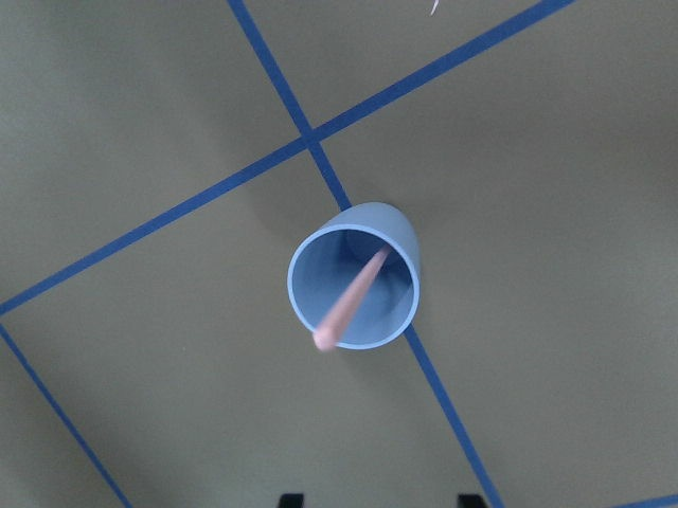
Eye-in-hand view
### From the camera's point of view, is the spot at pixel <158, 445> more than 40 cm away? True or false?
true

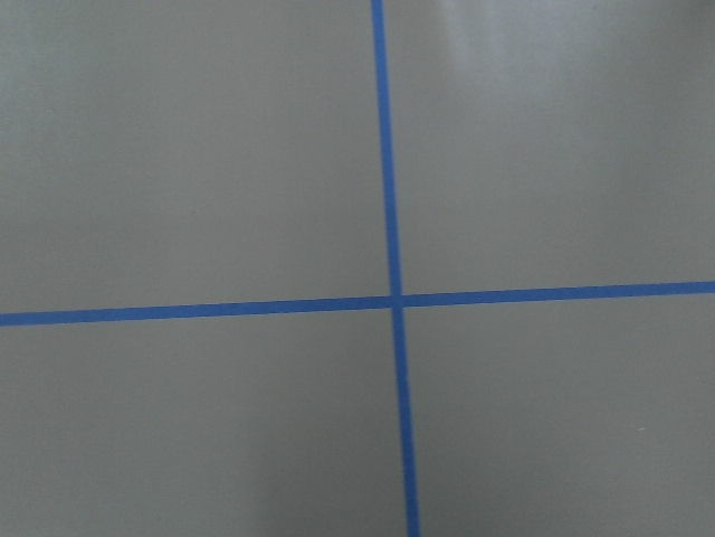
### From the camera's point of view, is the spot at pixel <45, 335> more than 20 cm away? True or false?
true

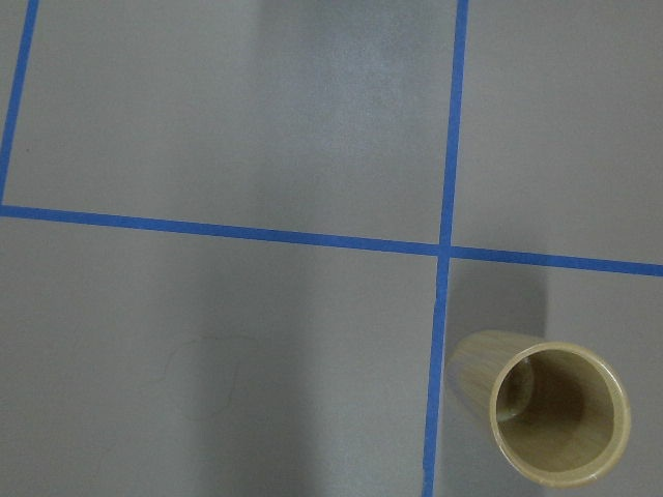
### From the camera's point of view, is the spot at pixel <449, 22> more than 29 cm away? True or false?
true

